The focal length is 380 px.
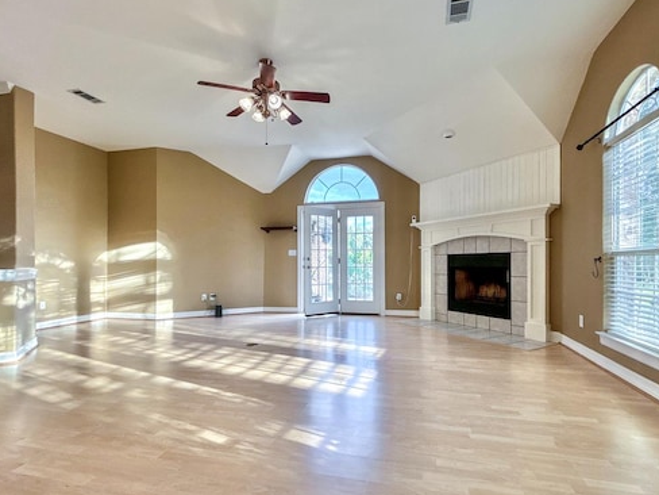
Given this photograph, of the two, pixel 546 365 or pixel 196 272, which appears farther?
pixel 196 272

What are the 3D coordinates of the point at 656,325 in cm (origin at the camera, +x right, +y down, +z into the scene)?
(257, 61, 288)

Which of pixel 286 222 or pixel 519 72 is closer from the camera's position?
pixel 519 72

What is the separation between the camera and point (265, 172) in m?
7.68

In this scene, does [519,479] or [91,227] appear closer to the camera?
[519,479]

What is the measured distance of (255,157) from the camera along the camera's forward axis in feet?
24.2

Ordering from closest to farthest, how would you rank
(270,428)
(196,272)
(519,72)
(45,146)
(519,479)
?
1. (519,479)
2. (270,428)
3. (519,72)
4. (45,146)
5. (196,272)

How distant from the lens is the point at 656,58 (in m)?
2.93

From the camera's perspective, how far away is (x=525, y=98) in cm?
441

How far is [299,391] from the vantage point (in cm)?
311

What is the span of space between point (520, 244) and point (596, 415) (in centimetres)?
320

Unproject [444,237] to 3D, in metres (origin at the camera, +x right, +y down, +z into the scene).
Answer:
(2.03, -0.16, 6.60)

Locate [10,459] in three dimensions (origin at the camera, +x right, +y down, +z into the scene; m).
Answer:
(-1.74, 1.16, 2.08)

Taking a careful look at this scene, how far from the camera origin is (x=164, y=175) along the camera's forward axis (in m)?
7.24

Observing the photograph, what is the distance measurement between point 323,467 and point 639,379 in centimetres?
278

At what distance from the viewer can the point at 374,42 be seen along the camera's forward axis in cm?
367

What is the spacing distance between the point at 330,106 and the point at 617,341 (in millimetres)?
4192

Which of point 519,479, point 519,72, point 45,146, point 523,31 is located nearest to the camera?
point 519,479

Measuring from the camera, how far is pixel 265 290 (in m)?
8.21

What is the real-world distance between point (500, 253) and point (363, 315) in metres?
2.97

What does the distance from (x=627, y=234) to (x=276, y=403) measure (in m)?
3.40

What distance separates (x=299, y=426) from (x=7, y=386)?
9.07ft

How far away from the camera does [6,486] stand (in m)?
1.81
